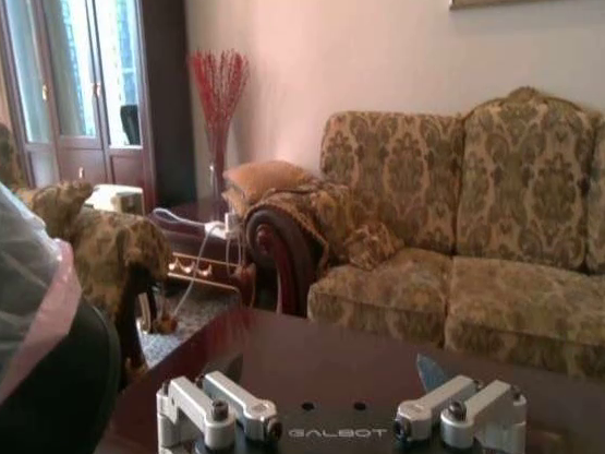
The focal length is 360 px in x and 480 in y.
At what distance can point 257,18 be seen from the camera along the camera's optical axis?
98.76 inches

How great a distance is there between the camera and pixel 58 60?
110.90 inches

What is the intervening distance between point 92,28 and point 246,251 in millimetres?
1844

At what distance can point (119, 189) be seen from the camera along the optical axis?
2421 millimetres

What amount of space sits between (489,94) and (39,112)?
338.2 centimetres

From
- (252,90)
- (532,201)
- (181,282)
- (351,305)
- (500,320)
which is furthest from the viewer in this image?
(252,90)

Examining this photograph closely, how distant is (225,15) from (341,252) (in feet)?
5.683

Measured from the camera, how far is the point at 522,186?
1703 millimetres

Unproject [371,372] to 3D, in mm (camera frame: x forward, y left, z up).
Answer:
(856, -170, -268)

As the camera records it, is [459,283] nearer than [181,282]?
Yes

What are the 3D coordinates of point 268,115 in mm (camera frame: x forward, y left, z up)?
(2582, 237, 601)

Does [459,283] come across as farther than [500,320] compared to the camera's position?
Yes

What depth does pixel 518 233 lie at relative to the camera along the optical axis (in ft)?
5.585

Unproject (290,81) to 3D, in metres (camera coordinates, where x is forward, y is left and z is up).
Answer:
(2.478, 0.077, 0.751)

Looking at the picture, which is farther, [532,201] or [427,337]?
[532,201]

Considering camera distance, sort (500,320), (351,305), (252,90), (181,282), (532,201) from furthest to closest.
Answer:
(252,90) → (181,282) → (532,201) → (351,305) → (500,320)

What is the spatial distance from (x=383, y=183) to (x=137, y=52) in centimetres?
175.8

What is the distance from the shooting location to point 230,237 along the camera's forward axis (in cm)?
177.9

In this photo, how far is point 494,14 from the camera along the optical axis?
1.943 metres

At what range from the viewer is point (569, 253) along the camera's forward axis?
63.78 inches

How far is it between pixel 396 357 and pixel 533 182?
4.050 ft

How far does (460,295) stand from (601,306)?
47.2cm

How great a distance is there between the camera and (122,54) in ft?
8.288
